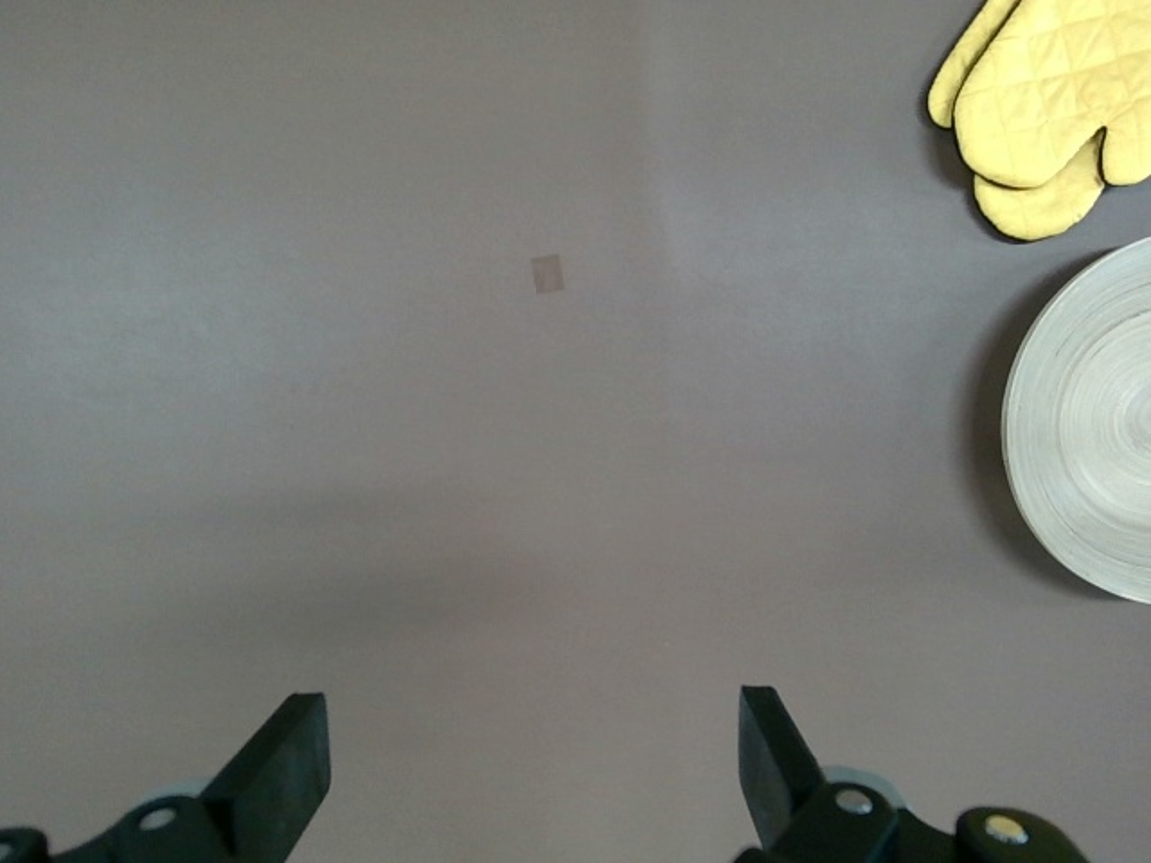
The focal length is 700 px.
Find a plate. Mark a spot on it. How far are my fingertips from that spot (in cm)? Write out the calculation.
Where the fingertips would meet: pixel (537, 702), depth: about 16.4 cm
Plate: pixel (1076, 403), depth: about 56.5 cm
Ahead = object depth - fingertip depth = 56.5 - 16.4 = 40.1 cm
Right of the fingertips: about 41.6 cm
Down from the fingertips: about -9.2 cm
Distance = sqrt(ahead^2 + right^2 + down^2) = sqrt(40.1^2 + 41.6^2 + (-9.2)^2) = 58.5 cm
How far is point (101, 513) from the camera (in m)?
0.601
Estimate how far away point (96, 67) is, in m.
0.563
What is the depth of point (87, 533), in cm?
60.3
